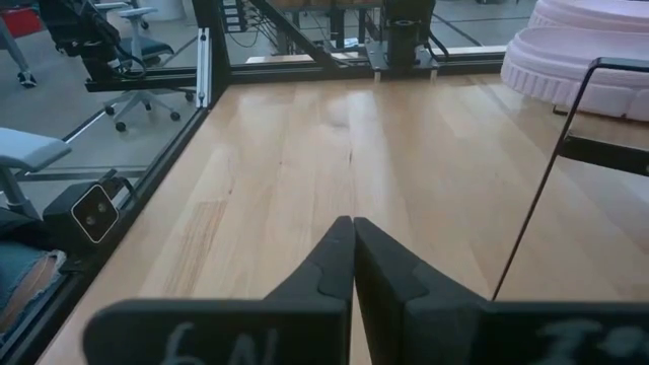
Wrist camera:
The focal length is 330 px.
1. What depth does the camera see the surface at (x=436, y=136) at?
~45.4 cm.
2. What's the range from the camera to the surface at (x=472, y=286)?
~26.2 cm.
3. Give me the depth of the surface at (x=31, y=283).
~27.7 cm.
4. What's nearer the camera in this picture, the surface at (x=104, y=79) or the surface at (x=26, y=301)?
The surface at (x=26, y=301).
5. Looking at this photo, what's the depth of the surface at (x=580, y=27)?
~23.2 cm.
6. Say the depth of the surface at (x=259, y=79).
~66.6 cm.
